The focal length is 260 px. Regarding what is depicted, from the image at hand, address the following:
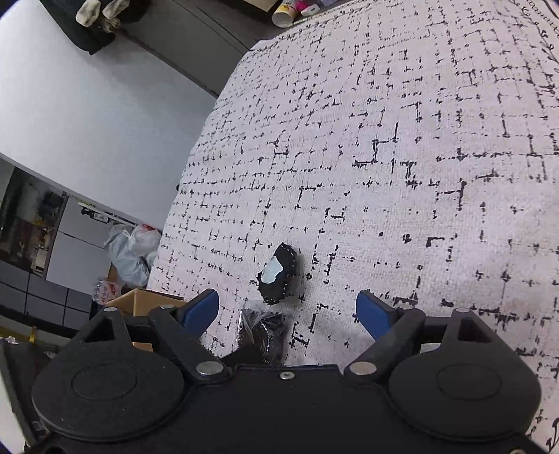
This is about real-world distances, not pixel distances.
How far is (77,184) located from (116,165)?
241 millimetres

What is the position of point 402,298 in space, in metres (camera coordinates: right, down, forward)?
(0.076, 0.044, 0.156)

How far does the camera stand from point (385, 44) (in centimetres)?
25.2

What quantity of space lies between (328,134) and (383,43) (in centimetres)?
16.0

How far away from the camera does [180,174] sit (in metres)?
1.405

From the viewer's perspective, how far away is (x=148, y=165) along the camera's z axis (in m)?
1.255

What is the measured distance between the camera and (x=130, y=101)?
1.112 metres

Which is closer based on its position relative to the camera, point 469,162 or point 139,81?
point 469,162

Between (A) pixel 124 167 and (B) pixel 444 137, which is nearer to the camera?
(B) pixel 444 137

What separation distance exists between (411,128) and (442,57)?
0.348 feet

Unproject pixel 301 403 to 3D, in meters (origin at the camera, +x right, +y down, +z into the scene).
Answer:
(0.003, 0.036, 0.046)

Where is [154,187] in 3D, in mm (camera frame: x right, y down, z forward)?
(-729, -238, 1296)

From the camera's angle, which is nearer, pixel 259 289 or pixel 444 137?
pixel 444 137

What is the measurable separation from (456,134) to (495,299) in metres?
0.126

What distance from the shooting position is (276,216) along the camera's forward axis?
0.909ft

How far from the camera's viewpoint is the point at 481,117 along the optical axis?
150 millimetres

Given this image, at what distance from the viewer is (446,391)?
42mm

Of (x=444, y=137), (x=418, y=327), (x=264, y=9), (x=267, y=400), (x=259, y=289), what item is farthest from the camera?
(x=264, y=9)

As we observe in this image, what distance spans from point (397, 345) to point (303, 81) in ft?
1.222

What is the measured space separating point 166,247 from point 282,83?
13.56 inches

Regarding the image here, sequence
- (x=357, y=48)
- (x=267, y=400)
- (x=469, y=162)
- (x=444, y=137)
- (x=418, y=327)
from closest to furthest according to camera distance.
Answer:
(x=267, y=400), (x=418, y=327), (x=469, y=162), (x=444, y=137), (x=357, y=48)

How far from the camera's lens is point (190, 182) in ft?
1.497

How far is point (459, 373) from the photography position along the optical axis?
0.046m
